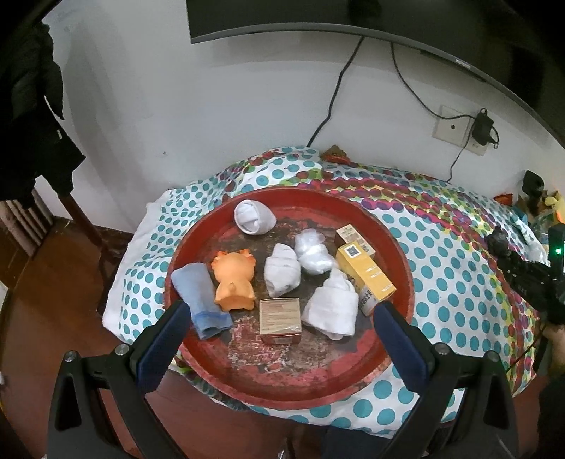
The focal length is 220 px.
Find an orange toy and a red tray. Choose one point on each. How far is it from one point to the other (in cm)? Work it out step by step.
Orange toy: at (234, 270), depth ≈ 26.2 cm
Red tray: at (316, 371), depth ≈ 21.8 cm
Difference across the image ≈ 15.3 cm
Depth difference = 26.2 - 21.8 = 4.4 cm
Distance = √(difference across the image² + depth difference²) = √(15.3² + 4.4²) = 15.9 cm
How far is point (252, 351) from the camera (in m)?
0.235
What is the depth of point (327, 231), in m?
0.351
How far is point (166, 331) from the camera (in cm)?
8.0
